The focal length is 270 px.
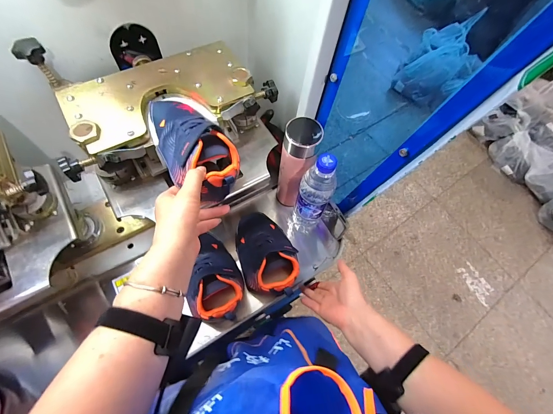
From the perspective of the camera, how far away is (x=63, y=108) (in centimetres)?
40.5

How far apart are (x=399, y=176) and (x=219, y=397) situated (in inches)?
13.51

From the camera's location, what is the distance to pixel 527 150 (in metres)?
1.760

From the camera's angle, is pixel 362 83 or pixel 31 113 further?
pixel 362 83

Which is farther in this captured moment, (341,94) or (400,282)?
(341,94)

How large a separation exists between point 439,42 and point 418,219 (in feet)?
4.529

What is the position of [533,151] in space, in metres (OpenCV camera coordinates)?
(1.668, -0.359, 1.750)

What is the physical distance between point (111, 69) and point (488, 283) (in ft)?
6.064

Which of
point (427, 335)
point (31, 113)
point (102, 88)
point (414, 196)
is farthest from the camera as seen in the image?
point (414, 196)

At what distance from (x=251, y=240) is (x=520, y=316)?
161.1cm

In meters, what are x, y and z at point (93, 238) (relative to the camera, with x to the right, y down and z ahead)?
(-0.368, 0.065, 0.541)

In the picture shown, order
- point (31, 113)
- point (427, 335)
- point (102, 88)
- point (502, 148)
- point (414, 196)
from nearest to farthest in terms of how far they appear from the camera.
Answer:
1. point (102, 88)
2. point (31, 113)
3. point (427, 335)
4. point (414, 196)
5. point (502, 148)

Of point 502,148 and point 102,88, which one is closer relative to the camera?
point 102,88

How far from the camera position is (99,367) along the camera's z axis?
0.234 m

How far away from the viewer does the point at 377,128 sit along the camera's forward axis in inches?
75.31

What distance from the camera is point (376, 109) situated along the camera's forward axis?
6.879 feet

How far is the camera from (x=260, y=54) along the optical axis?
0.559 m

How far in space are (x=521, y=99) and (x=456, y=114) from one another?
2458 millimetres

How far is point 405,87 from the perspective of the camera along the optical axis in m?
2.046

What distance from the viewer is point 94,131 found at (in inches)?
15.00

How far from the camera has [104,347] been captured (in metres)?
0.243

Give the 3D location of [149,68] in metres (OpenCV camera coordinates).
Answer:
(-0.209, -0.227, 0.450)

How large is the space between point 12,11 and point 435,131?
0.555 meters
